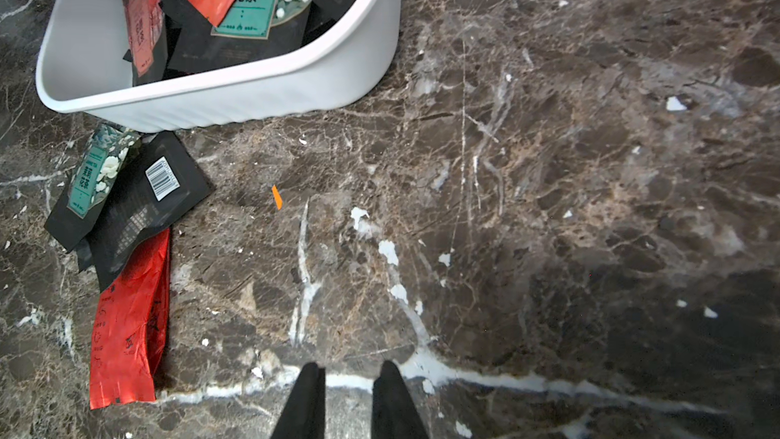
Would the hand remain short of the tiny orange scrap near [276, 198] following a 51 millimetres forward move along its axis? Yes
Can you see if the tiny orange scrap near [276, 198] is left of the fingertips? Yes
